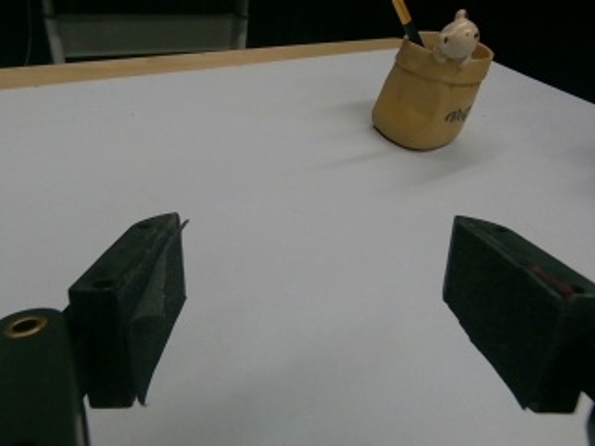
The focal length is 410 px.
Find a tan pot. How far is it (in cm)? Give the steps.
Location: (430, 90)
Edge pixels: (391, 72), (471, 107)
Size in pixels = √((471 − 391)² + (107 − 72)²) = 87 px
Actual size ≈ 7.2 cm
Depth = focal length × actual size / size in pixels = 410 × 7.2 / 87 = 33.9 cm
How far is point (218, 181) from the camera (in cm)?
27.5
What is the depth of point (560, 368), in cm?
7.0
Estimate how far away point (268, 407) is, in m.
0.163
